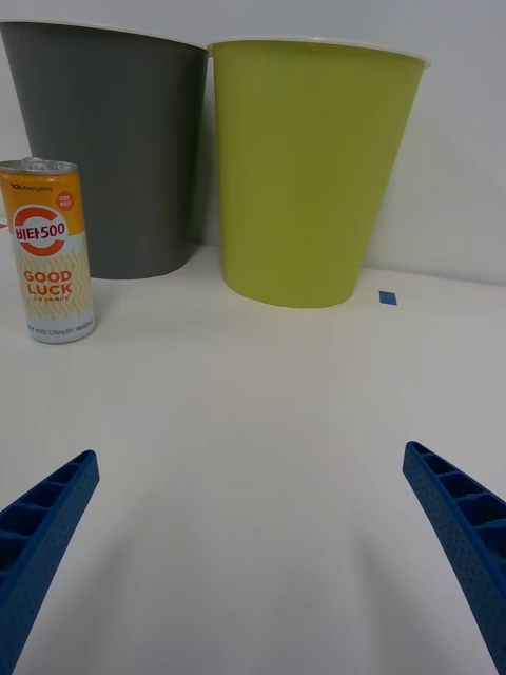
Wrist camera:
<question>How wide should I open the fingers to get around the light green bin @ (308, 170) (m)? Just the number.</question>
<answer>0.168</answer>
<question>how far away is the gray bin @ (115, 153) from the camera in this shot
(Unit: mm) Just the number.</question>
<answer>387</answer>
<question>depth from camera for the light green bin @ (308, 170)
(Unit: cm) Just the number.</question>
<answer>35.9</answer>
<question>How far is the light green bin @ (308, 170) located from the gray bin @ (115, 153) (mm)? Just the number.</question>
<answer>182</answer>
